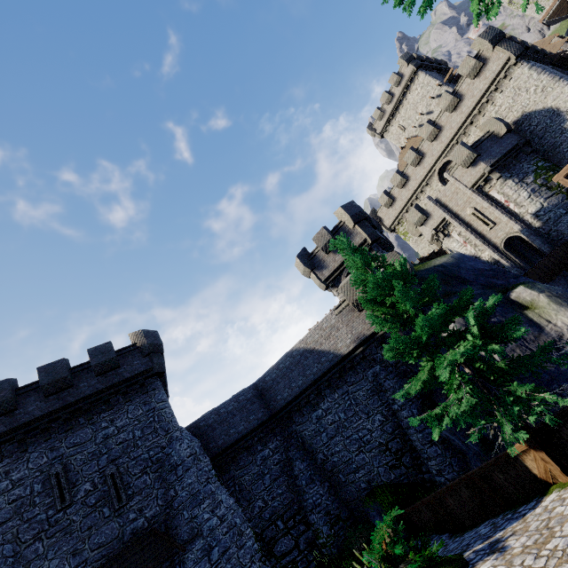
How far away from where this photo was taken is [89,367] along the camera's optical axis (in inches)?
692

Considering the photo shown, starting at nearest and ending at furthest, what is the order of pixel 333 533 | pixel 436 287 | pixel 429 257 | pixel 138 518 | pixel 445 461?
pixel 436 287
pixel 445 461
pixel 138 518
pixel 333 533
pixel 429 257

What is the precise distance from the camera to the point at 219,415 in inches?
772

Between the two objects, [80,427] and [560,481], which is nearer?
[560,481]

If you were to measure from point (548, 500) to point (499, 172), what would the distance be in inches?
1039

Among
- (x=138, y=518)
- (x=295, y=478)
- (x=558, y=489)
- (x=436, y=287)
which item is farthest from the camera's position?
(x=295, y=478)

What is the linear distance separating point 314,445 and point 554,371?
43.7ft

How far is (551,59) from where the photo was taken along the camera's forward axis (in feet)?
91.3

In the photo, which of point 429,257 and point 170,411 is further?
point 429,257

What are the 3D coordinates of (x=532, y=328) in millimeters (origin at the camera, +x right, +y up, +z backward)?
(11019, -1984, -12570)

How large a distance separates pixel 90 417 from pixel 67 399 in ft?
5.59

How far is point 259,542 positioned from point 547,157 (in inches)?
1450

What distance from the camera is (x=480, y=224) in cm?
2684

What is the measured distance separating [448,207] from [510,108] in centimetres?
952

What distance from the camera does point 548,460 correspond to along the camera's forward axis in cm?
741

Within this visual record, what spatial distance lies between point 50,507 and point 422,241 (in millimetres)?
40126

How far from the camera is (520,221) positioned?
24.3 metres

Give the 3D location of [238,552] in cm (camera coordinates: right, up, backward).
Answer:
(-223, -1312, -1388)

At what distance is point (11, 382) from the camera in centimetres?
1594

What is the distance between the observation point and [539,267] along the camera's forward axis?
1844 cm

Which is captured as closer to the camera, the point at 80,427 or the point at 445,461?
the point at 445,461

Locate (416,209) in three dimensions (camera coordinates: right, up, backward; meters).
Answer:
(14.23, 7.95, -30.45)

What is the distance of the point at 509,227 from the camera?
25188 mm
